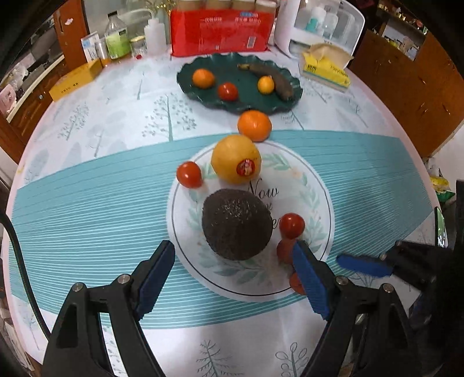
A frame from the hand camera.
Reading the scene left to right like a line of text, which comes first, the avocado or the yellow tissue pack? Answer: the avocado
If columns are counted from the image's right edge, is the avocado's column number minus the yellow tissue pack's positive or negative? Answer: positive
